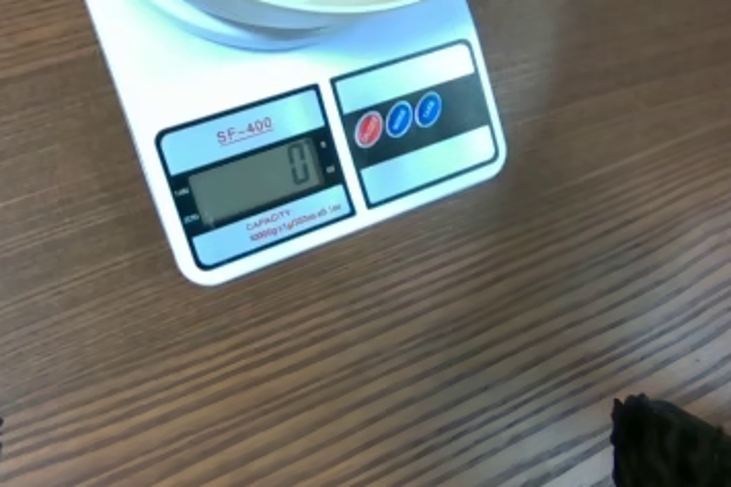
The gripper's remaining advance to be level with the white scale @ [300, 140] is 17 centimetres.
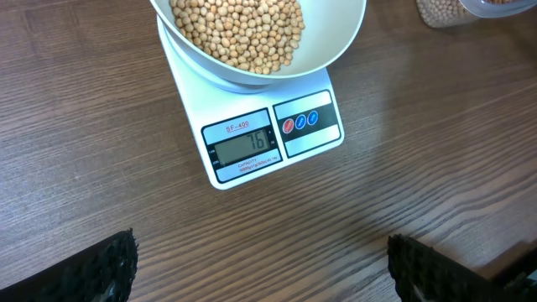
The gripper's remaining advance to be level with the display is 16 centimetres.
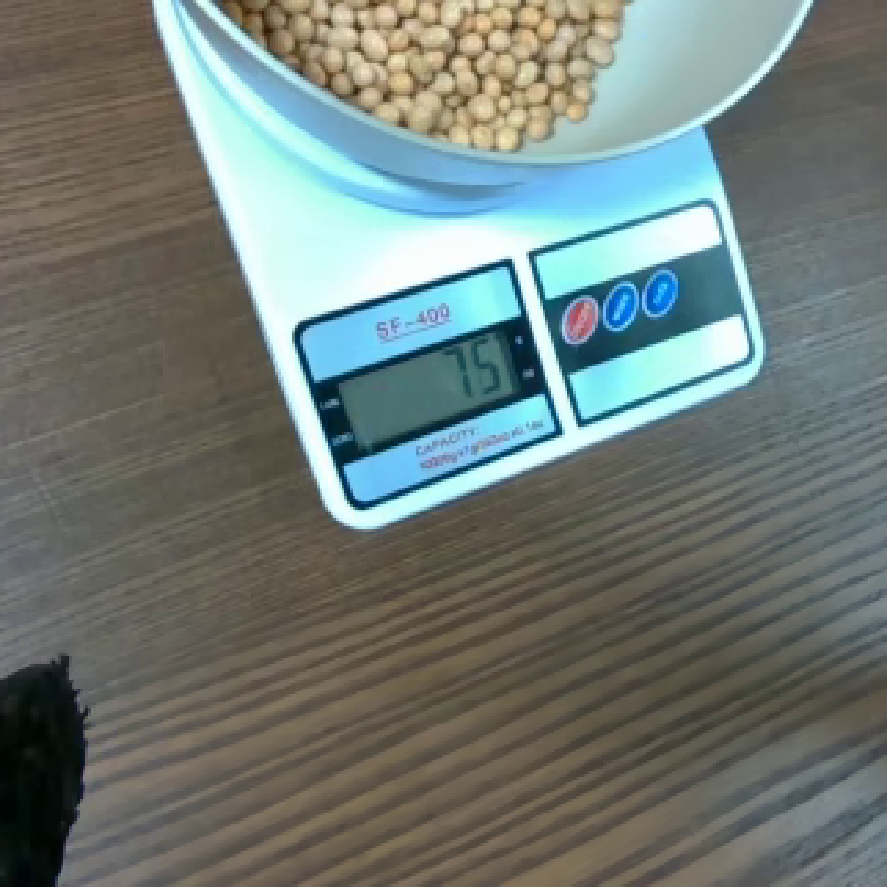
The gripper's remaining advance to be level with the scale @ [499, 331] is 18 centimetres.
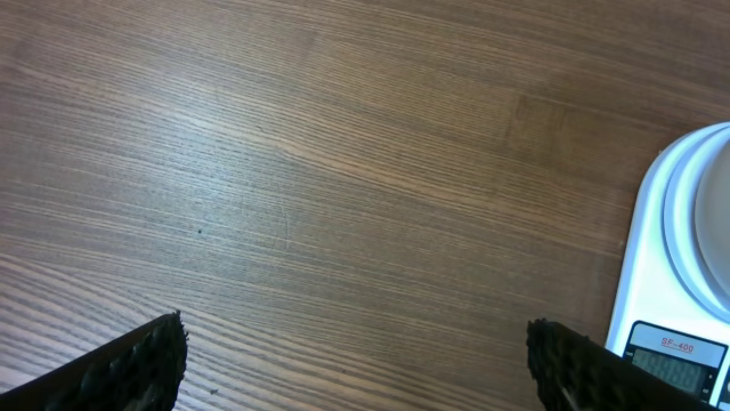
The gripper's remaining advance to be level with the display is 10 centimetres.
